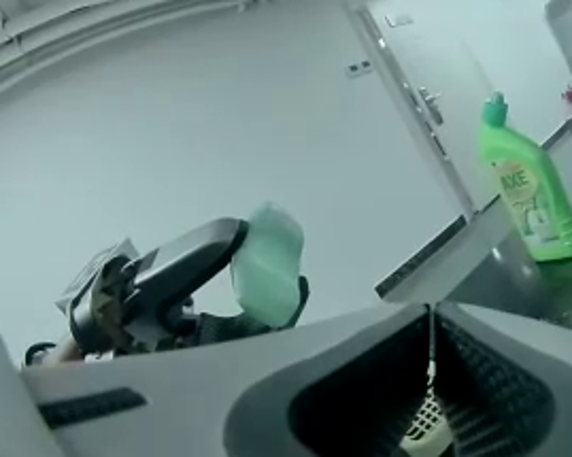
If you stretched a string from the spot at pixel (200, 164) straight to the spot at pixel (488, 15), how long would it be? Reply in plain English.
Answer:
A straight line from the spot at pixel (200, 164) to the spot at pixel (488, 15) would be 3.07 metres long.
the depth at the spot at pixel (553, 139)? Reply in plain English.
Answer:
Measured from the camera, the spot at pixel (553, 139) is 2.40 metres away.
Can you tell how far the spot at pixel (428, 71) is from the camera? Reply in plain English.
Answer:
The distance from the camera to the spot at pixel (428, 71) is 2.22 metres.
